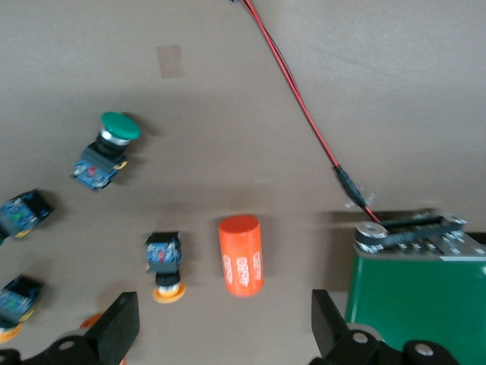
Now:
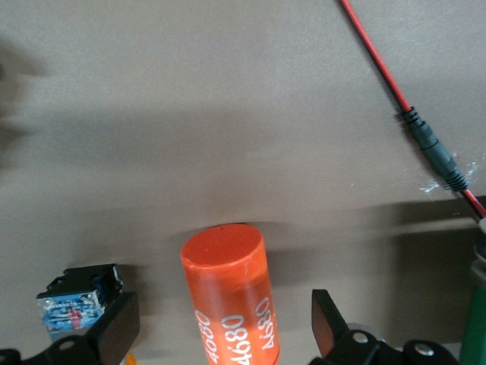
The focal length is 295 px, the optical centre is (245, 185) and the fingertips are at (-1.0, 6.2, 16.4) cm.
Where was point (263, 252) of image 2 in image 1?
[259, 229]
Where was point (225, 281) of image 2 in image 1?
[240, 241]
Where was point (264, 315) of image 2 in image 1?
[257, 262]
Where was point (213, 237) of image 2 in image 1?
[234, 220]
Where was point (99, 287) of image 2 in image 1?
[174, 241]
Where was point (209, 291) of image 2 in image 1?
[232, 245]
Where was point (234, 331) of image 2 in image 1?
[242, 267]
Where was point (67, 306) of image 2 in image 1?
[159, 249]
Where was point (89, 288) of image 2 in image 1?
[170, 240]
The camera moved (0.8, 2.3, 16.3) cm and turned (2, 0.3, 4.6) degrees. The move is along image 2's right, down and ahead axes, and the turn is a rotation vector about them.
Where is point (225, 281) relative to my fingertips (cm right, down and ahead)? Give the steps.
Same point in image 1: (240, 241)
Lens distortion: small
With the camera's turn undone = (240, 241) rotated by (-2, -0.3, -4.6) degrees = (243, 252)
Disparity in y = 252 − 281 = -29 px
Pixels from centre = 252 − 185 = 67 px
Depth = (focal length × move down − pixels from centre × move ahead) / disparity = (295 × 2.3 − 67 × 16.3) / (-29) = (678.5 − 1092.1) / (-29) = -413.6 / (-29) = 14.3 cm
Right of the camera = (x − centre x) × depth / focal length = (225 − 245) × 14.3 / 295 = -1.0 cm
Down from the camera = (y − centre y) × depth / focal length = (281 − 185) × 14.3 / 295 = 4.7 cm
Offset = (right, down, depth) − fingertips = (-1.0, 4.7, 14.3) − (-1.0, 6.2, 16.4) = (0.0, -1.5, -2.1) cm
Would the fingertips close on that exact spot? maybe
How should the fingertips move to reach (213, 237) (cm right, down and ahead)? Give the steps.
Same point in image 1: (234, 220)
Lens distortion: small
With the camera's turn undone = (234, 220) rotated by (-2, -0.3, -4.6) degrees = (236, 231)
Disparity in x = 236 − 213 = 23 px
Pixels from centre = 236 − 245 = -9 px
Depth = (focal length × move right − pixels from centre × move ahead) / disparity = (295 × 0.8 − (-9) × 16.3) / 23 = (236 − (-146.7)) / 23 = 382.7 / 23 = 16.6 cm
Right of the camera = (x − centre x) × depth / focal length = (213 − 245) × 16.6 / 295 = -1.8 cm
Down from the camera = (y − centre y) × depth / focal length = (237 − 185) × 16.6 / 295 = 2.9 cm
Offset = (right, down, depth) − fingertips = (-1.8, 2.9, 16.6) − (-1.0, 6.2, 16.4) = (-0.8, -3.3, 0.2) cm
Would the fingertips close on that exact spot? no
